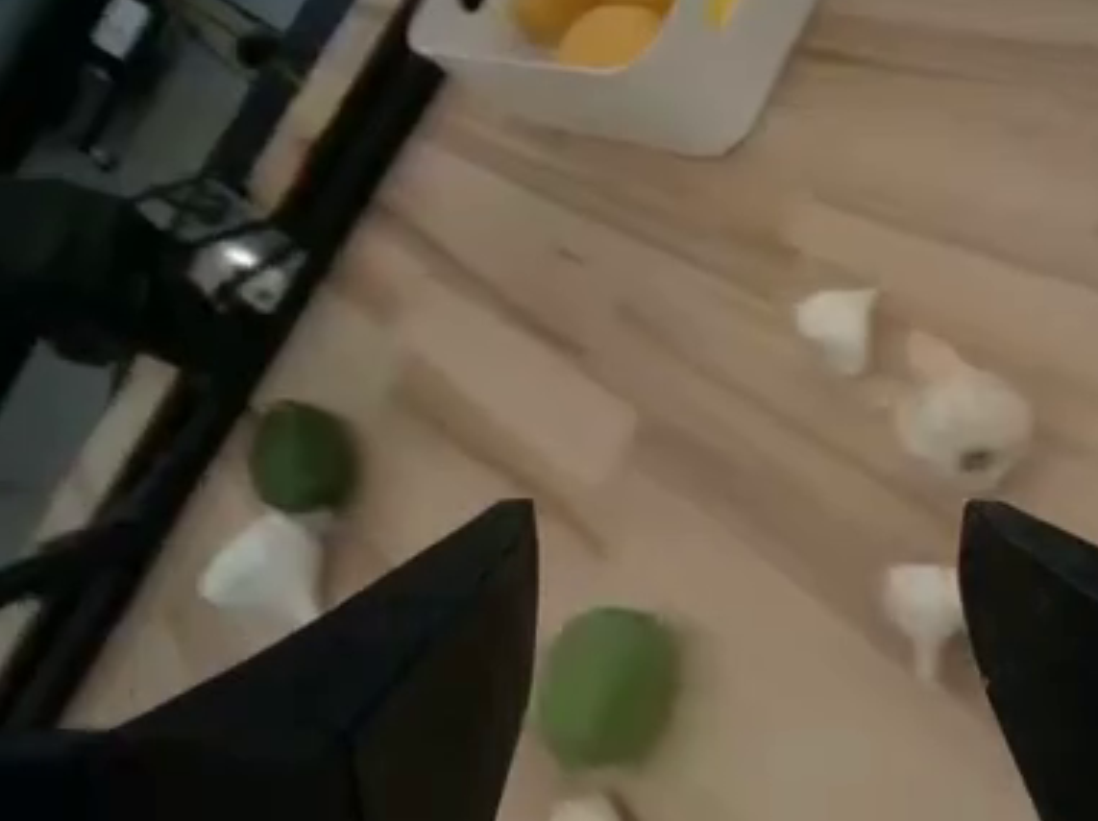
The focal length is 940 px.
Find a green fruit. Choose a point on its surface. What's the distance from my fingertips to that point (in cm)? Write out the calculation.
Where the fingertips would meet: at (763, 537), depth: about 10.9 cm
Green fruit: at (615, 669), depth: about 34.2 cm
Ahead = object depth - fingertip depth = 34.2 - 10.9 = 23.3 cm
Right of the fingertips: about -3.1 cm
Down from the fingertips: about 8.8 cm
Total distance = sqrt(ahead^2 + right^2 + down^2) = sqrt(23.3^2 + (-3.1)^2 + 8.8^2) = 25.1 cm
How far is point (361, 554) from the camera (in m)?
0.500
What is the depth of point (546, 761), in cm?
38.6
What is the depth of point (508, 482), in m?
0.457
